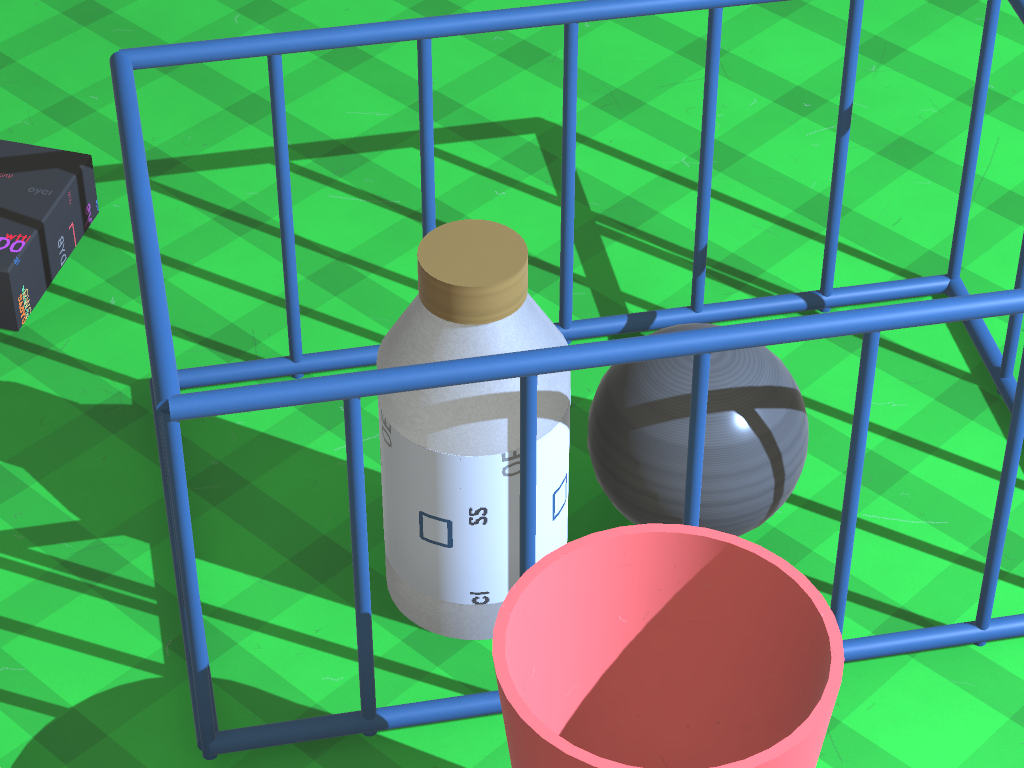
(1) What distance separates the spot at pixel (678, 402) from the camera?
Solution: Close to 72.0 centimeters.
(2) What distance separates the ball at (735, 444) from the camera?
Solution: Close to 71.9 centimeters.
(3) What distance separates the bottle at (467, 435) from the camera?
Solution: Close to 67.9 centimeters.
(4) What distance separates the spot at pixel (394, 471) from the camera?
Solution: Close to 70.4 centimeters.
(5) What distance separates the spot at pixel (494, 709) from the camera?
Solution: Close to 70.5 centimeters.
